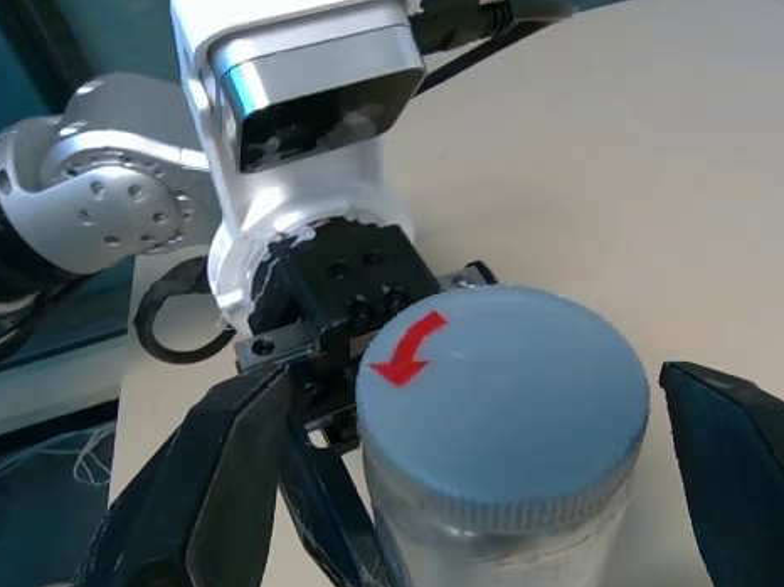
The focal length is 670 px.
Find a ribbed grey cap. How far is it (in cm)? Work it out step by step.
Location: (513, 433)
Edges: (359, 409), (648, 409)
Size in pixels = 648 - 359 = 289 px
Real size ≈ 5.1 cm
Distance = focal length * real size / size in pixels = 670 * 5.1 / 289 = 11.8 cm
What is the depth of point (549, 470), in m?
0.109
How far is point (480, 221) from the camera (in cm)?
44.2
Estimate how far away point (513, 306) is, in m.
0.134
